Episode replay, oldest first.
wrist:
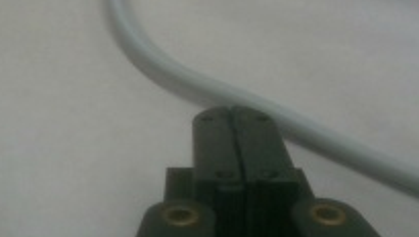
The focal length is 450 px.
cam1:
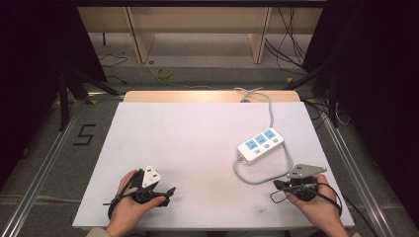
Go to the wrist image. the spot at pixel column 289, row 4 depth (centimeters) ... 18
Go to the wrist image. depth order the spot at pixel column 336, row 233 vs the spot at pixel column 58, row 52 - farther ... spot at pixel column 58, row 52
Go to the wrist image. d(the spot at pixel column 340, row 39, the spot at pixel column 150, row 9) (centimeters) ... 8
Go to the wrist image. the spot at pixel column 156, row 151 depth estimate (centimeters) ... 15
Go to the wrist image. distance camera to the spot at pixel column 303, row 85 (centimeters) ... 17
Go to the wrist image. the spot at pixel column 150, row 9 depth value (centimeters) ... 18
